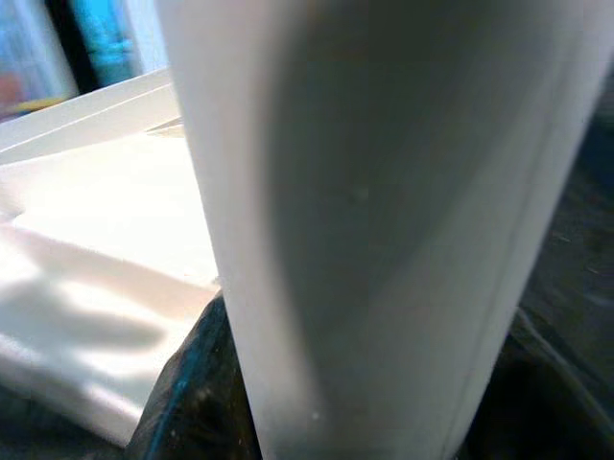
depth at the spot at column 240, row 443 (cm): 5.8
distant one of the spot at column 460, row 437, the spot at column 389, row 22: spot at column 460, row 437
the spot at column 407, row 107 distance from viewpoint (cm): 4.3
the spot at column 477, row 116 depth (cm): 4.6
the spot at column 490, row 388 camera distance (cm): 6.2
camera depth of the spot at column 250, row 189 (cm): 5.3
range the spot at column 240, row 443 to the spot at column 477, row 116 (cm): 5.6
